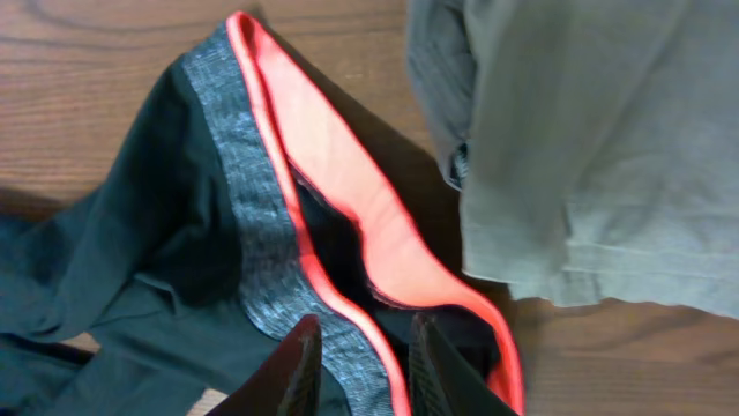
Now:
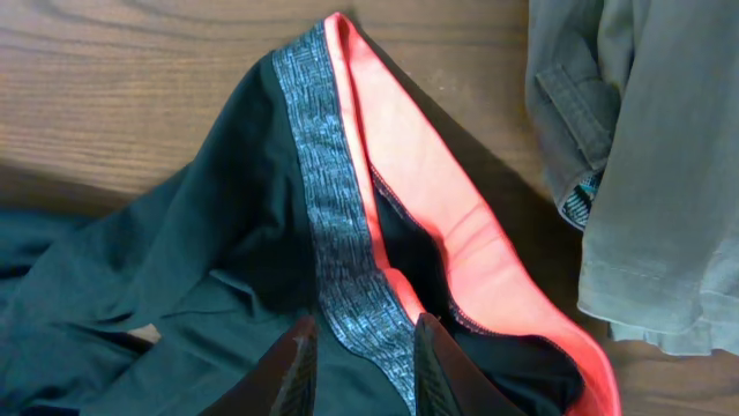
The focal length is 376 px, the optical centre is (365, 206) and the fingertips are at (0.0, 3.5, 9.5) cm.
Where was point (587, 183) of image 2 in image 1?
[460, 152]
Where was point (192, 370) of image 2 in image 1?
[130, 375]
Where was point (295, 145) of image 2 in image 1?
[214, 144]
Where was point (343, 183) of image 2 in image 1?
[263, 177]
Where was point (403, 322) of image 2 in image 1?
[316, 304]
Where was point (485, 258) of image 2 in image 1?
[390, 234]
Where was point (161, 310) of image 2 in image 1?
[89, 318]
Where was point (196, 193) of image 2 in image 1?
[113, 200]
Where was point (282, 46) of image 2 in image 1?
[190, 48]
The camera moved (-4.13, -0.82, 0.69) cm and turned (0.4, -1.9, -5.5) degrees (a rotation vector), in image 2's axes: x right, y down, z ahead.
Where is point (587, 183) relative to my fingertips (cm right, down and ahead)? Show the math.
In image 1: (460, 152)
Lens distortion: small
With the camera's turn undone = (460, 152) rotated by (-0.4, 1.9, 5.5) degrees = (478, 164)
Shift in x = 478 - 587 = -109 px
Pixels from centre = 478 - 365 = 113 px
Depth = (focal length * move right - pixels from centre * move ahead) / shift = (376 * (-4.13) - 113 * 0.69) / (-109) = (-1552.88 - 77.97) / (-109) = -1630.85 / (-109) = 15.0 cm
Right of the camera = (x - centre x) * depth / focal length = (587 - 365) * 15.0 / 376 = 8.9 cm
Down from the camera = (y - centre y) * depth / focal length = (183 - 206) * 15.0 / 376 = -0.9 cm
From the fingertips = (right, down, depth) - fingertips = (8.9, -0.9, 15.0) - (0.0, 3.5, 9.5) = (8.9, -4.4, 5.5) cm
Would closing now pinch that exact spot? no
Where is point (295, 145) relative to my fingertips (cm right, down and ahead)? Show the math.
In image 1: (214, 144)
Lens distortion: small
With the camera's turn undone = (214, 144) rotated by (-0.4, 1.9, 5.5) degrees = (235, 134)
Shift in x = 235 - 295 = -60 px
Pixels from centre = 235 - 365 = -130 px
Depth = (focal length * move right - pixels from centre * move ahead) / shift = (376 * (-4.13) - (-130) * 0.69) / (-60) = (-1552.88 - (-89.7)) / (-60) = -1463.18 / (-60) = 24.4 cm
Right of the camera = (x - centre x) * depth / focal length = (295 - 365) * 24.4 / 376 = -4.5 cm
Down from the camera = (y - centre y) * depth / focal length = (145 - 206) * 24.4 / 376 = -4.0 cm
From the fingertips = (right, down, depth) - fingertips = (-4.5, -4.0, 24.4) - (0.0, 3.5, 9.5) = (-4.5, -7.5, 14.9) cm
Would closing now pinch that exact spot? no
